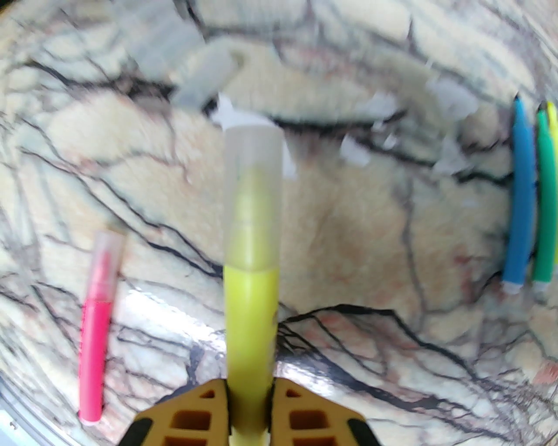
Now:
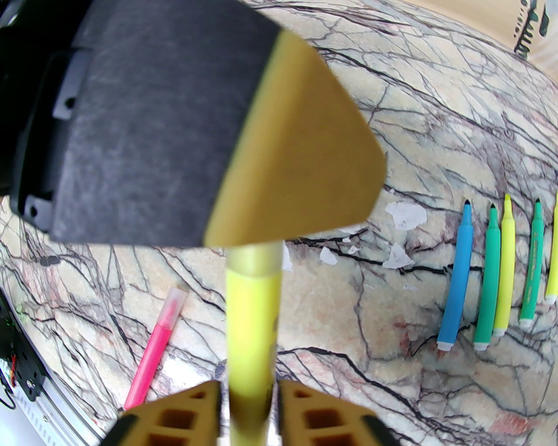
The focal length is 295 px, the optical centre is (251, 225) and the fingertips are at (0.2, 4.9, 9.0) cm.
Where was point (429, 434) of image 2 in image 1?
[481, 397]
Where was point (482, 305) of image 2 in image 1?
[545, 233]
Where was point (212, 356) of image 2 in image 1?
[181, 336]
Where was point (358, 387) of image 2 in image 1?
[409, 355]
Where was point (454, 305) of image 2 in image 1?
[523, 233]
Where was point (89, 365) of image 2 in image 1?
[29, 358]
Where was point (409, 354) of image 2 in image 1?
[472, 300]
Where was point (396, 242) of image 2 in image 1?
[446, 134]
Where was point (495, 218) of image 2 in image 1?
[545, 125]
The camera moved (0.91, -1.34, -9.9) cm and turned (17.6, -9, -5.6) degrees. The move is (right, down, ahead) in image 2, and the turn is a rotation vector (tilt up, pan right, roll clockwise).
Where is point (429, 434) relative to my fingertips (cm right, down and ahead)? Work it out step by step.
Match in image 1: (481, 397)
Lens distortion: too large to triangulate
Depth ≈ 14.7 cm
Right of the camera ≈ 14.1 cm
Down from the camera ≈ 16.6 cm
Offset = (right, down, depth) - fingertips = (14.1, 16.6, 14.7) - (0.2, 4.9, 9.0) = (13.9, 11.7, 5.7) cm
Between the fingers? no
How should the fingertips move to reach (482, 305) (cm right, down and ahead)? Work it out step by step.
Match in image 1: (545, 233)
Lens distortion: too large to triangulate
Depth ≈ 16.2 cm
Right of the camera ≈ 17.9 cm
Down from the camera ≈ 6.1 cm
Offset = (right, down, depth) - fingertips = (17.9, 6.1, 16.2) - (0.2, 4.9, 9.0) = (17.7, 1.2, 7.2) cm
Between the fingers? no
